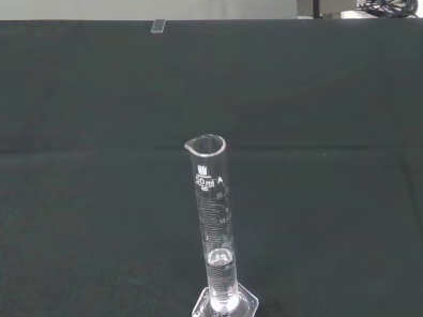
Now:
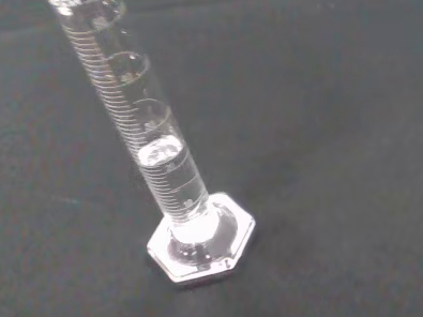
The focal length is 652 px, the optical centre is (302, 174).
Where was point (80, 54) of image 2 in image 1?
[203, 207]
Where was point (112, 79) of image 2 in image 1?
[214, 221]
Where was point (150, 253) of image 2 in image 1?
out of view
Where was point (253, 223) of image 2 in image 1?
[258, 303]
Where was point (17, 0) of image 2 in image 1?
[64, 126]
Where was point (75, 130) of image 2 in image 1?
[127, 231]
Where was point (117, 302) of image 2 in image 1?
out of view
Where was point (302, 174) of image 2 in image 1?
[285, 273]
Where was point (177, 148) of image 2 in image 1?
[230, 256]
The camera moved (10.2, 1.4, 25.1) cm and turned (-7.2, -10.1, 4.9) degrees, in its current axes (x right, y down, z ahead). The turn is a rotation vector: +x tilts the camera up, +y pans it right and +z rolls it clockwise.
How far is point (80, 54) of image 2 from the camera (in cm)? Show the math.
Same point in image 1: (203, 207)
Lens distortion: small
With the camera's turn undone = (203, 207) rotated by (7.2, 10.1, -4.9) degrees = (318, 128)
Shift in x = 318 - 80 = 238 px
Pixels from centre = 318 - 302 = 16 px
Depth = (focal length × move right - pixels from centre × move ahead) / shift = (652 × 10.2 - 16 × 25.1) / 238 = (6650.4 - 401.6) / 238 = 6248.8 / 238 = 26.3 cm
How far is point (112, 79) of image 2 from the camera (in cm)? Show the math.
Same point in image 1: (214, 221)
Lens distortion: small
With the camera's turn undone = (214, 221) rotated by (7.2, 10.1, -4.9) degrees = (330, 141)
Shift in x = 330 - 112 = 218 px
Pixels from centre = 330 - 302 = 28 px
Depth = (focal length × move right - pixels from centre × move ahead) / shift = (652 × 10.2 - 28 × 25.1) / 218 = (6650.4 - 702.8) / 218 = 5947.6 / 218 = 27.3 cm
